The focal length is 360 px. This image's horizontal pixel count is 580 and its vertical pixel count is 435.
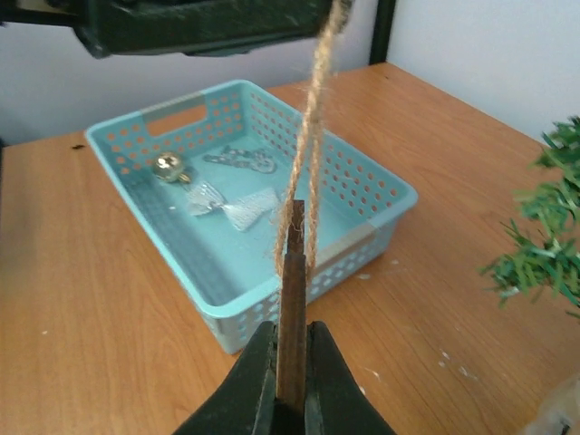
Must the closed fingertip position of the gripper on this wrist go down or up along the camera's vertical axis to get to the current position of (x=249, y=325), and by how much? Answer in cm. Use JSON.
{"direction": "down", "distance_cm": 5.2}

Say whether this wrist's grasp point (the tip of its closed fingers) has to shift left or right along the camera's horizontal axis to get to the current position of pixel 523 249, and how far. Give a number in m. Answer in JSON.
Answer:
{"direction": "right", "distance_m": 0.087}

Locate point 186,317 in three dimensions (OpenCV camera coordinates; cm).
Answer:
(-9.2, 9.1, 31.6)

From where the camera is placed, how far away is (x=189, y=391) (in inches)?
10.67

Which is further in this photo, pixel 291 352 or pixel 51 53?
pixel 51 53

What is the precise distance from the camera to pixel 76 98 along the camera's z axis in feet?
1.830

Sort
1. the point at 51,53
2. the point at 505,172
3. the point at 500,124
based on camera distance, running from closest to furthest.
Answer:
the point at 505,172 < the point at 51,53 < the point at 500,124

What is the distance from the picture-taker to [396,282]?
343 millimetres

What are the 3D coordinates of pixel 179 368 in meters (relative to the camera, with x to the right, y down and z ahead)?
(-0.088, 0.123, 0.283)

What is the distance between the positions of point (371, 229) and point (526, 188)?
0.292m

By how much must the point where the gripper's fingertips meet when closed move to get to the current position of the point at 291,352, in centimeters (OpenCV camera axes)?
(-0.1, -0.4, -2.2)

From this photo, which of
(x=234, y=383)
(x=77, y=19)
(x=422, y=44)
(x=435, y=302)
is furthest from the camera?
(x=422, y=44)

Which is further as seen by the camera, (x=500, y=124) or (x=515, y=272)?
(x=500, y=124)

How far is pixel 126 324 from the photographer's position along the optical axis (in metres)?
0.311

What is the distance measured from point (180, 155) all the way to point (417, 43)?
1.705 ft

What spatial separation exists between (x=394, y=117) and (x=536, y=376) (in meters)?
0.413

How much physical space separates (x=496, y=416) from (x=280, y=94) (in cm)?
54.6

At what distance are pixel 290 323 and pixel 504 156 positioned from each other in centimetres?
52.7

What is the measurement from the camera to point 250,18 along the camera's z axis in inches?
3.44

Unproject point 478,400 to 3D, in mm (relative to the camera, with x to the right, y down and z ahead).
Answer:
(143, 140, 266)

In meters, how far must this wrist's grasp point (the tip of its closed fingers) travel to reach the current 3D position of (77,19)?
0.124

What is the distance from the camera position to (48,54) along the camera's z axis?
1.668 ft

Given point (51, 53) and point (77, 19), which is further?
point (51, 53)

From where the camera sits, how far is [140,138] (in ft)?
1.377

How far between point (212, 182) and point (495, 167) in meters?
0.377

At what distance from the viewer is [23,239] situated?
38.1 cm

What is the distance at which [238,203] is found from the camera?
40.5cm
